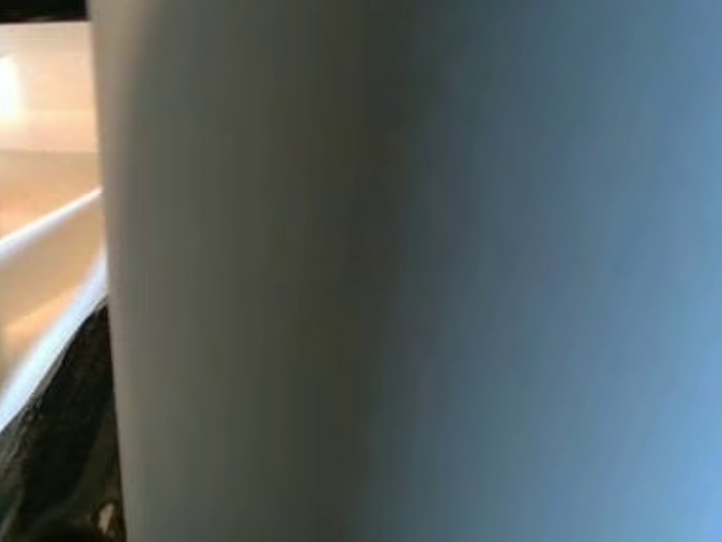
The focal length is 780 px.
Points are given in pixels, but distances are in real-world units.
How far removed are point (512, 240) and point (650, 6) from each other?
0.016 m

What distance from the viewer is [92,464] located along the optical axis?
0.062 metres

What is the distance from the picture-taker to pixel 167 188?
0.053 meters

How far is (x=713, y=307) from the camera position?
53 mm

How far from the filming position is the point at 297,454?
0.185 feet

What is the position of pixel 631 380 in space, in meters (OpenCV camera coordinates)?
(0.018, 0.007, 0.054)

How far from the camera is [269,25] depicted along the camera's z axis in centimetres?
4.6

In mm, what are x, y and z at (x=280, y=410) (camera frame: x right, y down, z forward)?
(-6, 10, 56)

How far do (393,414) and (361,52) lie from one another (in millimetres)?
25

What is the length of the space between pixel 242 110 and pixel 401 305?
1.6 cm

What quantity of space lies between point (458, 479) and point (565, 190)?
0.072ft

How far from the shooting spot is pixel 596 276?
0.051 m

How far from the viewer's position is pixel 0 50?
1.417 ft

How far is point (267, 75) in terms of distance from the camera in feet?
0.153

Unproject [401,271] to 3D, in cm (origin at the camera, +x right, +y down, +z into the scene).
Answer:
(0.2, 0.0, 5.0)

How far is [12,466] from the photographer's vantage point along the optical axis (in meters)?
0.062
